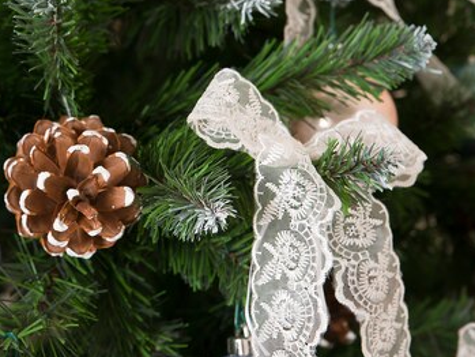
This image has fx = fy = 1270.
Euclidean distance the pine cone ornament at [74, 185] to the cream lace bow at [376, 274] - 0.150 m
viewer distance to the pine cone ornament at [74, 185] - 0.592 m
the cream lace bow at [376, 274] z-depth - 0.603 m
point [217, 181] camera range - 0.562 m
